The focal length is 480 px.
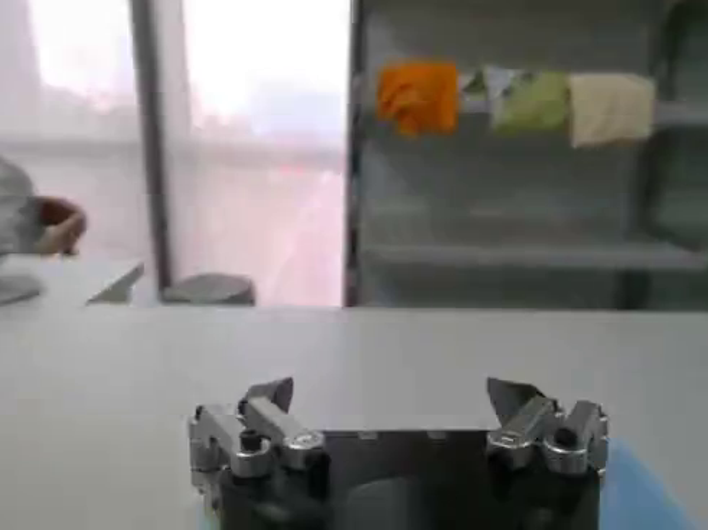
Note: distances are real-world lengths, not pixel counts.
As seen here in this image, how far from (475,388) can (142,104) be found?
1609mm

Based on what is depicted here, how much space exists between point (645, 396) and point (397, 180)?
113.6cm

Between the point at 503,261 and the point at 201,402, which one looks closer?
the point at 201,402

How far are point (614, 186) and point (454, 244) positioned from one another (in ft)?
2.222

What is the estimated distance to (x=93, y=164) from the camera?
172.4 centimetres

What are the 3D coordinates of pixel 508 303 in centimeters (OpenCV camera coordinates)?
(51.7, 12.8, 158.0)

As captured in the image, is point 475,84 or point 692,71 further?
point 692,71

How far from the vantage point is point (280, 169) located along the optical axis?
66.58 inches

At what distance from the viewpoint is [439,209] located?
1.527 m

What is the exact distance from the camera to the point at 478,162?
1.484 m

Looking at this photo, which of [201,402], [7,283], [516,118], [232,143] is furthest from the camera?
[232,143]

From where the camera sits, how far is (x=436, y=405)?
0.421 meters

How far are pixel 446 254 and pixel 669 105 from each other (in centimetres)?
63.3

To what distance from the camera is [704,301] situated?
1241 millimetres

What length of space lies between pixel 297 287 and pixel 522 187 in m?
0.876

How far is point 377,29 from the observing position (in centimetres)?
139.5

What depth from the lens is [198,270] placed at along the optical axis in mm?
1821

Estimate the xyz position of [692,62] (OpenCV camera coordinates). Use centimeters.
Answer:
(94.9, -56.7, 130.6)

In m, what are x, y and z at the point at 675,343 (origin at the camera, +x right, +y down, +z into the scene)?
(0.382, 0.093, 0.551)

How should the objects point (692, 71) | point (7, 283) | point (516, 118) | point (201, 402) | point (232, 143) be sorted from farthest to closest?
1. point (232, 143)
2. point (692, 71)
3. point (516, 118)
4. point (7, 283)
5. point (201, 402)

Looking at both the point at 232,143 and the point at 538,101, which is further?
the point at 232,143

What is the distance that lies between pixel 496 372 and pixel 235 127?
56.51 inches

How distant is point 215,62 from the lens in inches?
63.48
